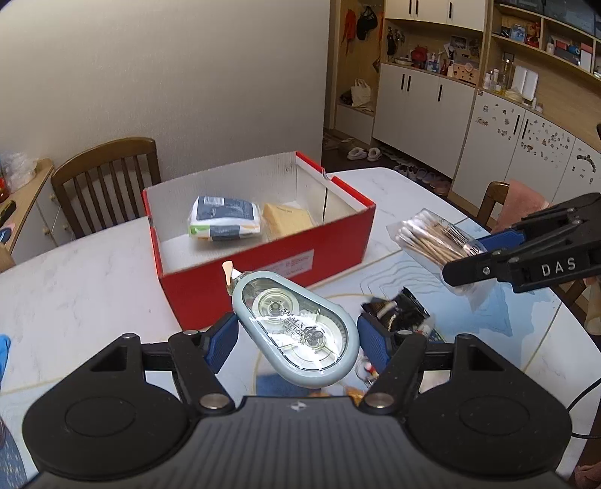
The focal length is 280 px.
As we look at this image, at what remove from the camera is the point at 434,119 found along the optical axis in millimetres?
1903

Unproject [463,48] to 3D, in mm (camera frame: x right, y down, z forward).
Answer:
(1406, -1713, 1598)

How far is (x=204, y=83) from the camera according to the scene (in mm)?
941

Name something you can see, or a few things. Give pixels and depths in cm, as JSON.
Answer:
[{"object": "yellow packet", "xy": [287, 220], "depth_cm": 43.3}, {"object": "black wrapper", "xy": [397, 310], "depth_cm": 32.4}, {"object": "tape dispenser", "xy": [295, 327], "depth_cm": 14.4}, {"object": "red box", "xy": [250, 258], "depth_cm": 29.4}, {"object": "blue-and-white packet", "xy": [225, 222], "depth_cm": 40.9}, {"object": "table", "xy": [75, 285], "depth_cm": 36.4}]

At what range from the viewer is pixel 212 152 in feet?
3.77

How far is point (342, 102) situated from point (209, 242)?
2.94m

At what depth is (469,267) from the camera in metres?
0.15

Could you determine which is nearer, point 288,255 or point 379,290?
point 288,255

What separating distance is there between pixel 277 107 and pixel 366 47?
200.8 cm

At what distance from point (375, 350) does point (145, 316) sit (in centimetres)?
33.4

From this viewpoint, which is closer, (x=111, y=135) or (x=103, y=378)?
(x=103, y=378)

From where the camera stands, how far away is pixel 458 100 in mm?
1639

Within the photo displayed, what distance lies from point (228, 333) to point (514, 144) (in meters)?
2.12

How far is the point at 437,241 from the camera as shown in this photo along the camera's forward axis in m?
0.19

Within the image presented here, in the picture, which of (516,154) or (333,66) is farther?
(333,66)

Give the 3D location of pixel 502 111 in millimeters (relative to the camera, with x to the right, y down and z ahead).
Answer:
(1411, -956, 1376)

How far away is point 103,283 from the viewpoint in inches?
14.79

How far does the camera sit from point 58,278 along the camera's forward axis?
0.37 meters
